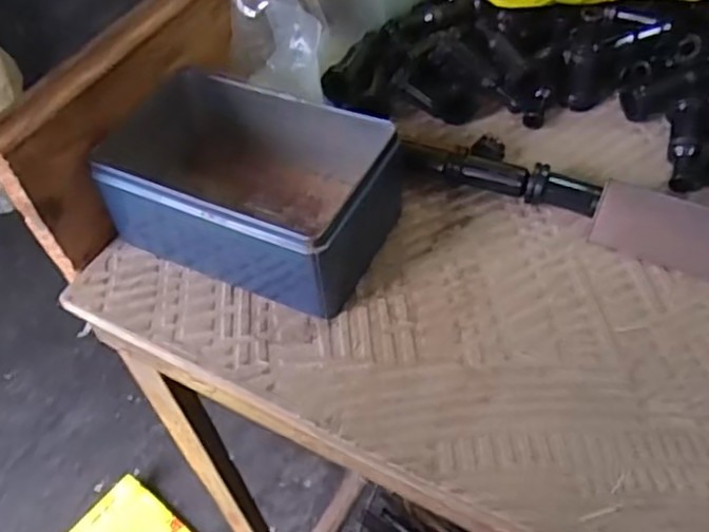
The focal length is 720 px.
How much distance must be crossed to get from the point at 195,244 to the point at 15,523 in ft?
3.195

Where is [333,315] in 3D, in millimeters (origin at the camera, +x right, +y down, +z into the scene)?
(-11, 26, 380)

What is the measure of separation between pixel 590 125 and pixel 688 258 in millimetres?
123

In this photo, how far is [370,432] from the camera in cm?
33.6

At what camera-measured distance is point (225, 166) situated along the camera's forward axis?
0.472m

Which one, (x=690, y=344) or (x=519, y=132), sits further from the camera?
(x=519, y=132)

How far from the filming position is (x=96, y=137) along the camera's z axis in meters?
0.393

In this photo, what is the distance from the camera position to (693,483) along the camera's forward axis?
30.9 cm

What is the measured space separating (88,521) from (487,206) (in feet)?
3.099

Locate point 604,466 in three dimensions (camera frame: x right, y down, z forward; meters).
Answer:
(0.110, 0.088, 0.317)

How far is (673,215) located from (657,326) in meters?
0.063

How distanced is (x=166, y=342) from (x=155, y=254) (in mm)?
65

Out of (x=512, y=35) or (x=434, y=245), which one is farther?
(x=512, y=35)

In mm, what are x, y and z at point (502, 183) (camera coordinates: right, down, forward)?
(86, -48, 418)

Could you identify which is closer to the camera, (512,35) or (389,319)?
(389,319)

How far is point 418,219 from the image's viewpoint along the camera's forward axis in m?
0.421

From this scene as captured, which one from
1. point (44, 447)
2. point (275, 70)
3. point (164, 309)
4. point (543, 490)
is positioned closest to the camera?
point (543, 490)

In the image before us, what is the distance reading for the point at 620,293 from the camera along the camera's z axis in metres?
0.375

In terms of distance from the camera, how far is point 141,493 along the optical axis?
1131 millimetres

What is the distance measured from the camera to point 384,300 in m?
0.385

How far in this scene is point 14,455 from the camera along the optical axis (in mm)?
1223

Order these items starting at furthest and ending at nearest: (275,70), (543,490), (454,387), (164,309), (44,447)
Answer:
(44,447) → (275,70) → (164,309) → (454,387) → (543,490)

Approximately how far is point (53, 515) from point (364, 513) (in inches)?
21.52
